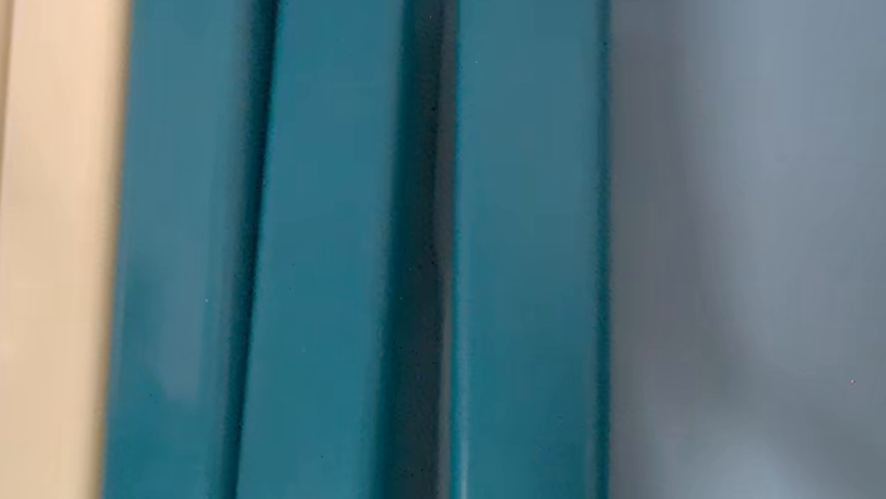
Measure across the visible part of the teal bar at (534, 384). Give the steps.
True span ≈ 2.7 cm
Edge pixels: (452, 383), (608, 385)
Apparent span = √((608 - 452)² + (385 - 383)²) = 156 px
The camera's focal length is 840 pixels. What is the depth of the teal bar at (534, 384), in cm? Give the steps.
Depth = focal length × true span / apparent span = 840 × 2.7 / 156 = 14.5 cm
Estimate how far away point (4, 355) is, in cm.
16.1
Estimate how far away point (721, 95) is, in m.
0.174
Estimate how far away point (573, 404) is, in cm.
14.2
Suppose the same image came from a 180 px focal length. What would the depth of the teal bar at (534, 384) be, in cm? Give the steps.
Depth = focal length × true span / apparent span = 180 × 2.7 / 156 = 3.1 cm
